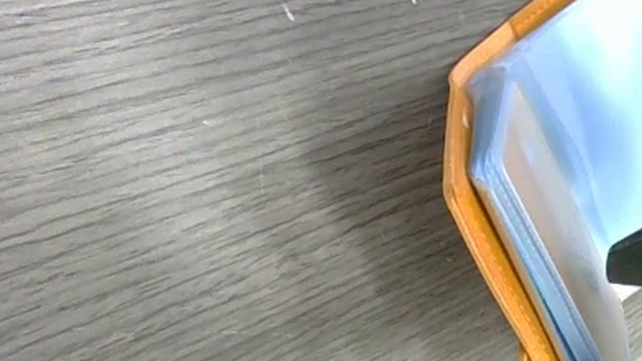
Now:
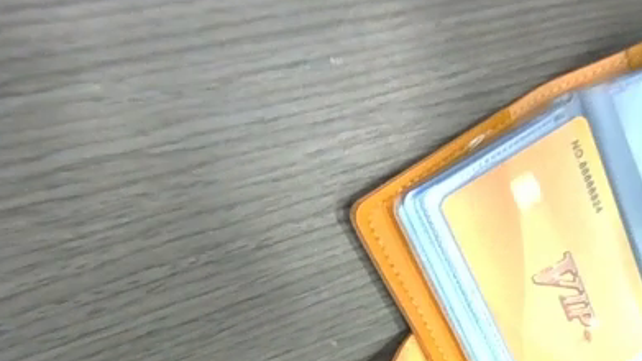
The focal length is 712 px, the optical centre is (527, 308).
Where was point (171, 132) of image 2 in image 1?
[17, 222]
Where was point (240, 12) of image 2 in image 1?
[88, 78]
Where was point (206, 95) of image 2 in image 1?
[56, 177]
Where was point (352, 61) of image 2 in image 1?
[229, 121]
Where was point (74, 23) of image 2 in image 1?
out of view
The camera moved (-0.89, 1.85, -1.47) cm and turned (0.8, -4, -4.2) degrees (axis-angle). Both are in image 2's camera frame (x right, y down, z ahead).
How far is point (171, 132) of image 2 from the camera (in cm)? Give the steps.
Match in image 1: (17, 222)
Lens distortion: too large to triangulate
Depth ≈ 16.4 cm
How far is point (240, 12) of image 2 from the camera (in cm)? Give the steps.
Match in image 1: (88, 78)
Lens distortion: small
Corrected for the turn = (88, 78) rotated by (-0.8, 4, 4.2) degrees = (172, 69)
Disparity in x = 172 - 240 = -68 px
Pixels from centre = 172 - 527 = -355 px
Depth = (focal length × move right - pixels from centre × move ahead) / disparity = (712 × (-0.89) - (-355) × (-1.47)) / (-68) = (-633.68 - 521.85) / (-68) = -1155.53 / (-68) = 17.0 cm
